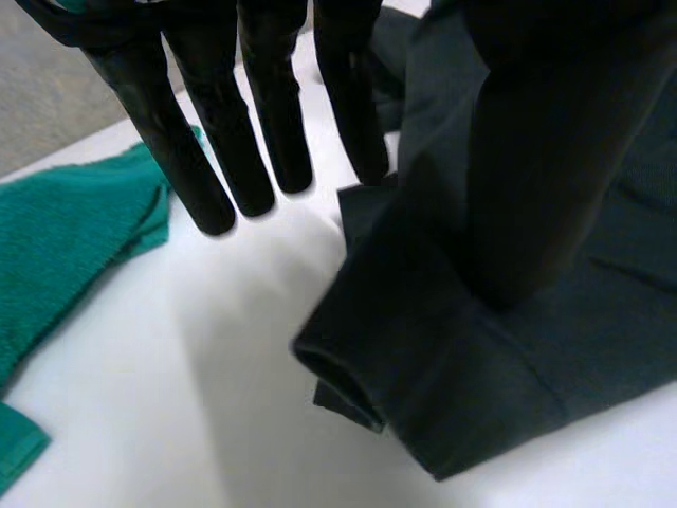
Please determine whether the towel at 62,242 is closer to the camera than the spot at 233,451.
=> no
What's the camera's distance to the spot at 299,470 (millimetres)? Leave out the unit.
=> 147
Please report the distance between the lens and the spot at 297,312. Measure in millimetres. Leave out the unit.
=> 202
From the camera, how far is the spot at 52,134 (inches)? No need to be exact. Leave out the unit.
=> 21
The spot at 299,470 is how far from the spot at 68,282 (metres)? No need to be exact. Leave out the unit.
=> 0.17
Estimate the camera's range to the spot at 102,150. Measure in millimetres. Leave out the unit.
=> 504
